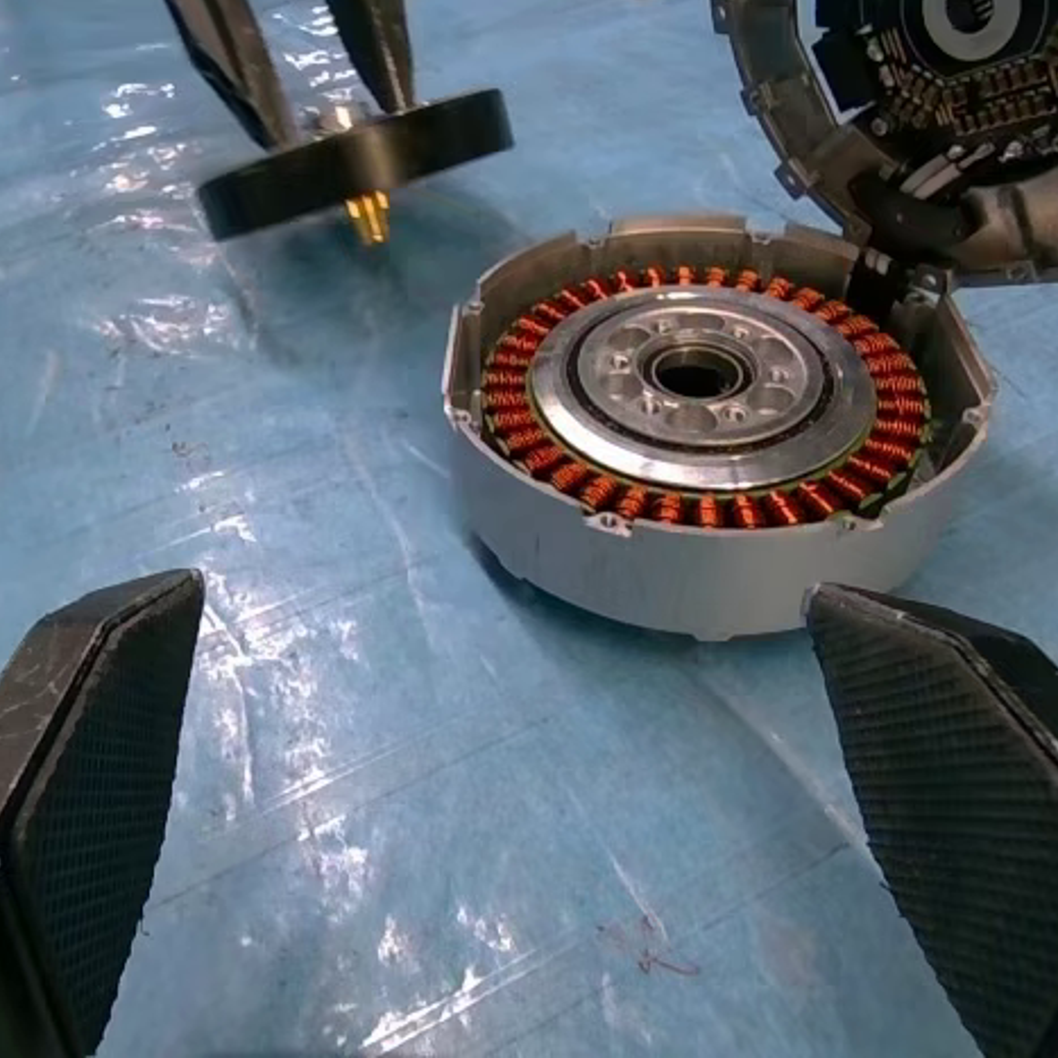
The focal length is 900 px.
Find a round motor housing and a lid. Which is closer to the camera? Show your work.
Round motor housing: at (707, 395), depth ≈ 17.1 cm
Lid: at (954, 128), depth ≈ 14.6 cm
Compare the depths: 14.6 < 17.1
Answer: lid
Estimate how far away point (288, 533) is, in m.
0.188
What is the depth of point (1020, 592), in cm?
15.5
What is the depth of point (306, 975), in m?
0.126
